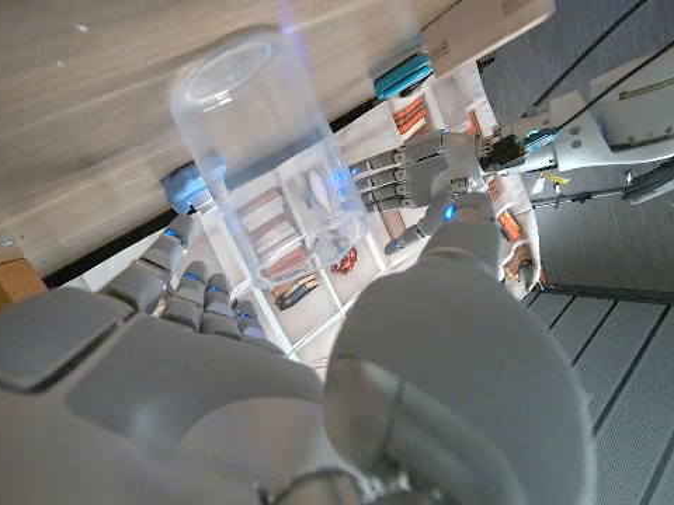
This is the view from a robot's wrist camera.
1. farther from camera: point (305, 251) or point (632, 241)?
Point (632, 241), it's more distant.
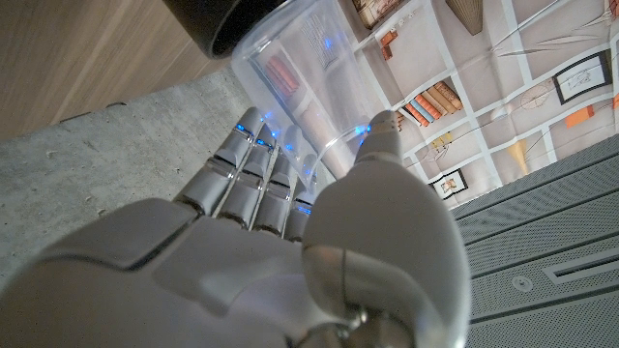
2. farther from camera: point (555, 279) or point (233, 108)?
Point (555, 279), it's more distant.
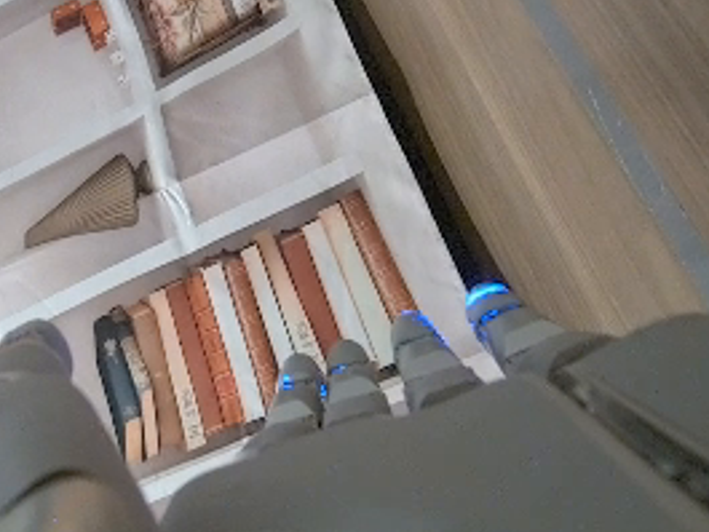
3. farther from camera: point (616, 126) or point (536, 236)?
Point (536, 236), it's more distant.
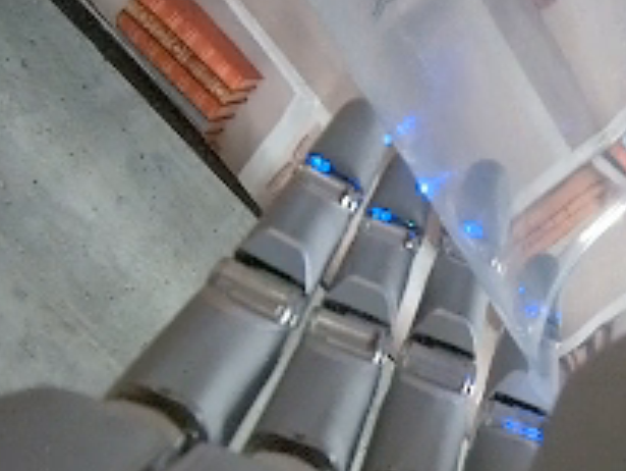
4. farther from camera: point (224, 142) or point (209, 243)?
Point (209, 243), it's more distant.
